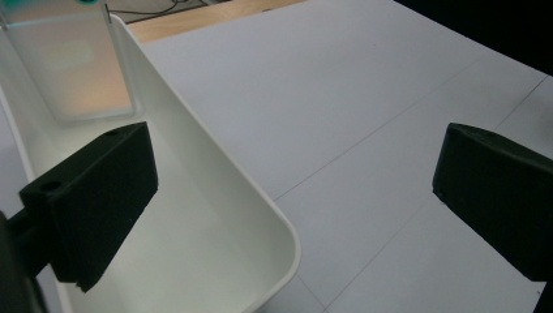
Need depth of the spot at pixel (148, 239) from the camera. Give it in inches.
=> 8.8 in
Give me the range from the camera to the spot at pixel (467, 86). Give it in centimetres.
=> 42.5 cm
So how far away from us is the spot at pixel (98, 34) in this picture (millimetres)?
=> 241 mm
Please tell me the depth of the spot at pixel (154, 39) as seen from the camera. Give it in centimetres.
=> 44.0 cm
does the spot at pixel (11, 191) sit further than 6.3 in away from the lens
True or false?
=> True
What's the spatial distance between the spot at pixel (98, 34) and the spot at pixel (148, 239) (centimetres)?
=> 17.8 cm
